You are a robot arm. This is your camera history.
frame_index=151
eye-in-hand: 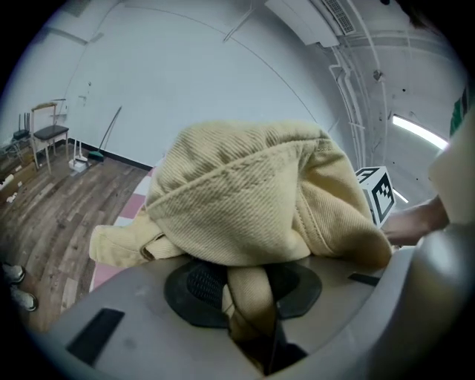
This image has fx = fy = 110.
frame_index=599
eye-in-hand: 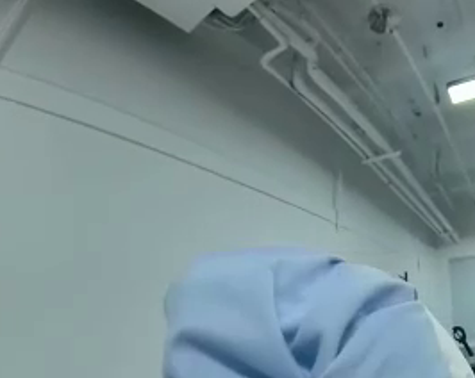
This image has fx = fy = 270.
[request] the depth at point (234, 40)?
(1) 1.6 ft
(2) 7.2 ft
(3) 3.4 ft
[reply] 2
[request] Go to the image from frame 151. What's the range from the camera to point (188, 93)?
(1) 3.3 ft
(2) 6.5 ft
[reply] 1
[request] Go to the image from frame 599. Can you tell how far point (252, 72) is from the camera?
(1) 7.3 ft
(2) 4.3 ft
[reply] 1
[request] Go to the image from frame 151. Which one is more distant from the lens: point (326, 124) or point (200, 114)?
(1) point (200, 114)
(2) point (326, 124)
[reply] 2
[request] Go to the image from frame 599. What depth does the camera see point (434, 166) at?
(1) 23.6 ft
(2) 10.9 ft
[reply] 2
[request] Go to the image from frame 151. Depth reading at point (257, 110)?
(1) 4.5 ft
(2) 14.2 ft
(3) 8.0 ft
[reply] 1
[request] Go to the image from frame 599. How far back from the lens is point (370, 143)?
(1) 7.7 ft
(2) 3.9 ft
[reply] 1
